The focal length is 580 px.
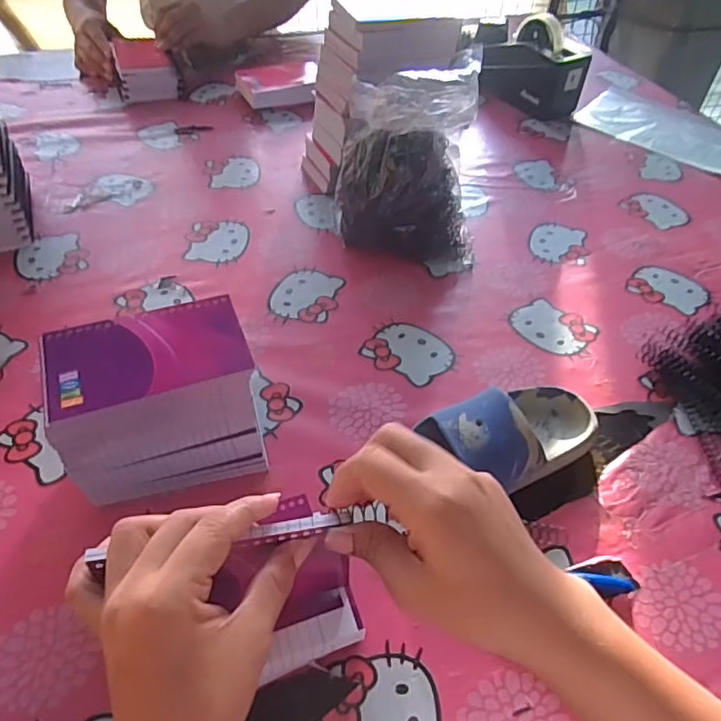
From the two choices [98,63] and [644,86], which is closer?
[98,63]

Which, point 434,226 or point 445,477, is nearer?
point 445,477

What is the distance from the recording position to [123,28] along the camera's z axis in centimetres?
124.8

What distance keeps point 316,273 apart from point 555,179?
0.39m

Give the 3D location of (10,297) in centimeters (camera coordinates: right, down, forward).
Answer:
(-35.5, -6.4, 58.5)

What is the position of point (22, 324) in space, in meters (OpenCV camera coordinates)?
(-0.330, -0.035, 0.563)

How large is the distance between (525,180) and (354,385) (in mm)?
444

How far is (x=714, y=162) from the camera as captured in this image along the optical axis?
85.2cm

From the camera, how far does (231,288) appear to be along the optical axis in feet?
2.01

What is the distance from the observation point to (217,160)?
78.9 centimetres

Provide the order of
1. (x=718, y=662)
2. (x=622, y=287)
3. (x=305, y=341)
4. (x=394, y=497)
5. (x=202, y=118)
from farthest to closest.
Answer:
(x=202, y=118)
(x=622, y=287)
(x=305, y=341)
(x=718, y=662)
(x=394, y=497)

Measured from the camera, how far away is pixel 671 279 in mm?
658

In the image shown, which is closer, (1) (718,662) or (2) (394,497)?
(2) (394,497)

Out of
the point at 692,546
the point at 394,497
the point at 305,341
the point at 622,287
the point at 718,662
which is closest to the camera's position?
the point at 394,497

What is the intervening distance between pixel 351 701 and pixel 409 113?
1.625 feet

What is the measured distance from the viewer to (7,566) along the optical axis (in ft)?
1.33

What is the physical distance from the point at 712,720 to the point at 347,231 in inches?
20.63

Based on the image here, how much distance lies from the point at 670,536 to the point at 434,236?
376 millimetres

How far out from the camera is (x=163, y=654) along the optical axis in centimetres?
23.1

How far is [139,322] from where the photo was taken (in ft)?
1.35

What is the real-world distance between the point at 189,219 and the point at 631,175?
0.61 metres

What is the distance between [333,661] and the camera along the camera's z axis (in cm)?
37.2

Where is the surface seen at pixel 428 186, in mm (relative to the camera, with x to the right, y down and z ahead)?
(71, -183, 607)
